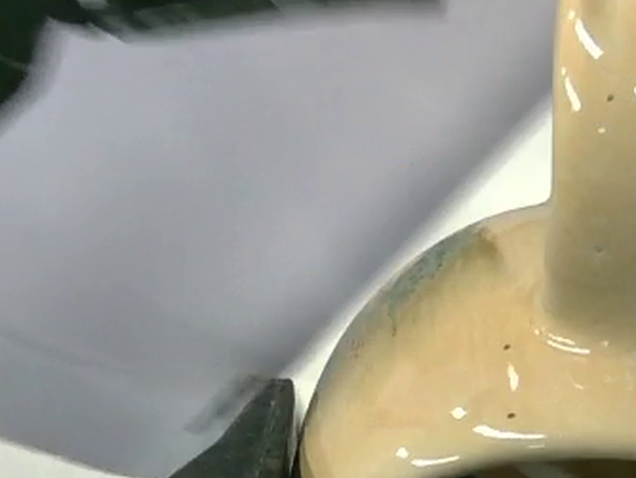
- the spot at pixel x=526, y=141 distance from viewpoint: 70.3 centimeters
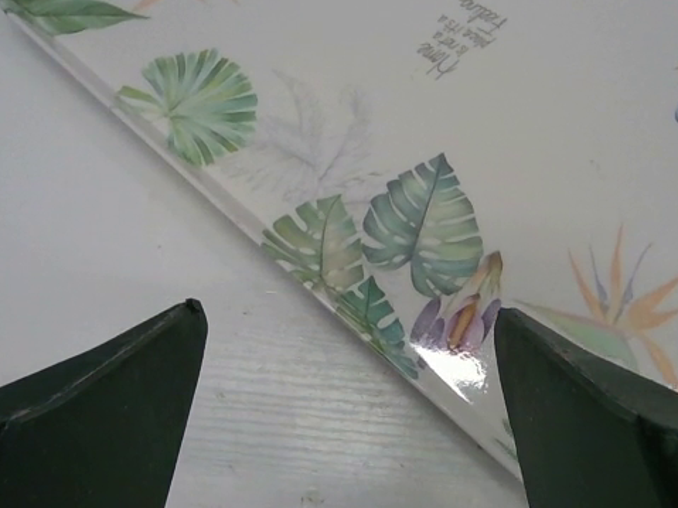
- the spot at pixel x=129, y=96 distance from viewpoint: 28.4 centimeters
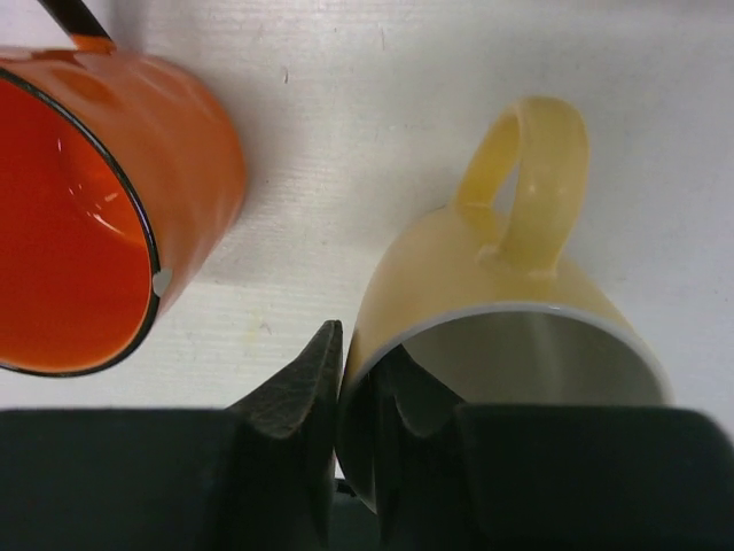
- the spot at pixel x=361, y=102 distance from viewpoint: 17.2 centimeters
